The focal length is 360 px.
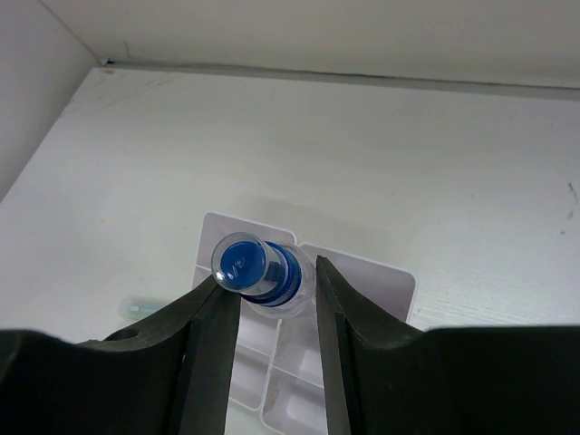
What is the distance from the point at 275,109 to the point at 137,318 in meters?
0.348

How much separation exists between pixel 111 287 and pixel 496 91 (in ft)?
1.856

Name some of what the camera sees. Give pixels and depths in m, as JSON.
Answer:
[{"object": "tray", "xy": [396, 283], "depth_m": 0.268}]

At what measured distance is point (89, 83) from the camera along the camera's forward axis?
2.320 ft

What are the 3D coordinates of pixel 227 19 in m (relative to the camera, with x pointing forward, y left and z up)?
(0.532, 0.097, 0.301)

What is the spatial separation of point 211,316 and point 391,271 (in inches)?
7.71

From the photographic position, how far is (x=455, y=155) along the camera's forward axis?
16.71 inches

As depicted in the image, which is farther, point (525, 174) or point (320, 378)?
point (525, 174)

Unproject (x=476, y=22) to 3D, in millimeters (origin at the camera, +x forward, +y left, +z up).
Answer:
(400, -209, 224)

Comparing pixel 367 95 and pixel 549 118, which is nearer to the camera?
pixel 549 118

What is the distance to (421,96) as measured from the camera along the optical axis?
47.3 cm

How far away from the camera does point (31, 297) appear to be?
0.520 meters

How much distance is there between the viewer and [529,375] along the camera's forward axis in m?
0.031

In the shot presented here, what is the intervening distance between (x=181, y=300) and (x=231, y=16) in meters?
0.538

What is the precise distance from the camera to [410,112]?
1.533ft

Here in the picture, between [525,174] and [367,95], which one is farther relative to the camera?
[367,95]

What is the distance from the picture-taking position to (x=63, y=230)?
0.557 m

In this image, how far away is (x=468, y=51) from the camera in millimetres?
436
